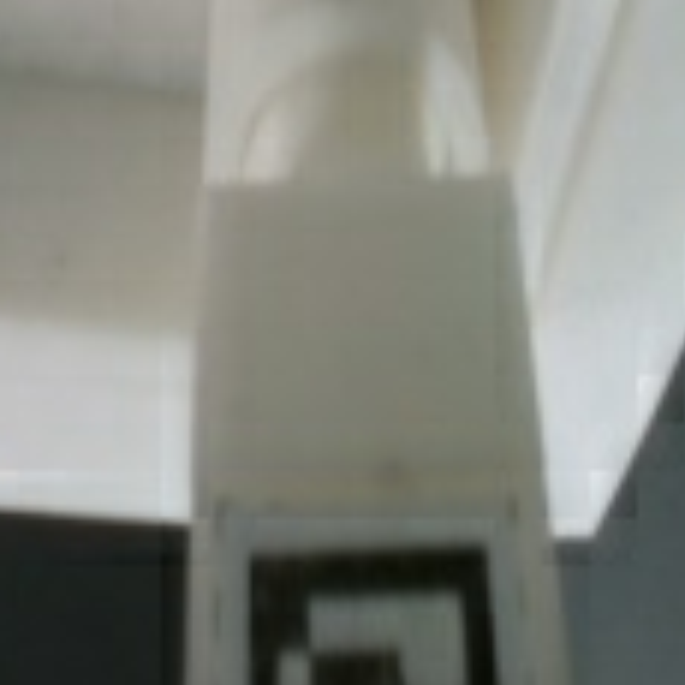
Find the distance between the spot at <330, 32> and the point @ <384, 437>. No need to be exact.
3 cm.
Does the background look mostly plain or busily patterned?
Mostly plain, in pale and dark areas
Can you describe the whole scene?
A pale grey, flat-fronted shape stands in the middle of a blurry view, with a lighter, curved, shiny-looking part above it. The top of a black-and-white square-patterned marker is visible at the bottom. Whitish and beige surfaces fill the upper background, with dark areas at the lower left and lower right.
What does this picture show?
It shows a blurry close-up of a pale grey, upright boxy shape with part of a black-and-white square marker on its lower front.
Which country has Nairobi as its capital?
Kenya
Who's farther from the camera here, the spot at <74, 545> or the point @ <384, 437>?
The spot at <74, 545>.
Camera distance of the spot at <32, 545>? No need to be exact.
20 cm.
